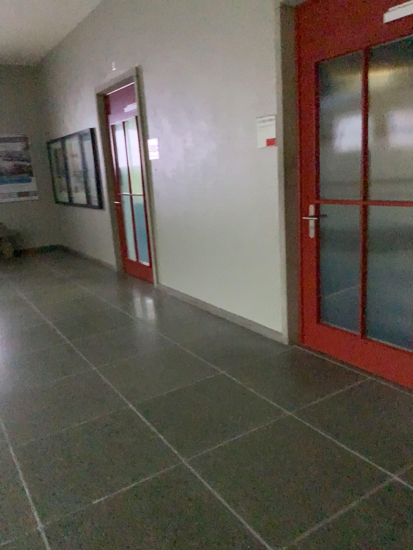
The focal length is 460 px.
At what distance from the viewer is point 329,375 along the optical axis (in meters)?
2.95

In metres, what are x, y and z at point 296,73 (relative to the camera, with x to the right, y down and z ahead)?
(0.61, -1.31, 3.05)

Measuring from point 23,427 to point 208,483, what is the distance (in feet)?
3.94

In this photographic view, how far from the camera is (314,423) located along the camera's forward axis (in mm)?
2443

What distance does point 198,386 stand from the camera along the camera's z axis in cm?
295

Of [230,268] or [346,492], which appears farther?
[230,268]

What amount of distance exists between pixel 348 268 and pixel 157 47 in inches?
113

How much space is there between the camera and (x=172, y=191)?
4738 mm

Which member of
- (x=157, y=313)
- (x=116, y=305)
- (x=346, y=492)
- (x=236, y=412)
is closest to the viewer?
(x=346, y=492)

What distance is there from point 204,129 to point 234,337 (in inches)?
72.9

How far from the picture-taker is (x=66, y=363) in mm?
3441

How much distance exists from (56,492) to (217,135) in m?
2.93

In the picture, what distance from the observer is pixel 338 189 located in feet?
13.7

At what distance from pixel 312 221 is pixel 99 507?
218 cm

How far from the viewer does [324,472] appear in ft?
6.76

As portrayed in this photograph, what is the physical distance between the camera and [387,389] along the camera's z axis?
2.74m

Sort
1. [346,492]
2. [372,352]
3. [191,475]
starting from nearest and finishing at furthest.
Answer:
[346,492], [191,475], [372,352]

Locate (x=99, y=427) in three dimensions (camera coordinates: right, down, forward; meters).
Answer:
(-0.60, 0.89, 2.55)

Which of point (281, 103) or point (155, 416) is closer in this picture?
point (155, 416)

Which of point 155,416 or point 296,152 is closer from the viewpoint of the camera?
point 155,416

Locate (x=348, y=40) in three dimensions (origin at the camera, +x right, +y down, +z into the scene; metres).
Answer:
(0.84, -1.35, 2.69)

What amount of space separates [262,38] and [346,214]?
5.60 ft

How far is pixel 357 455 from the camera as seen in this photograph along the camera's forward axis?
84.9 inches
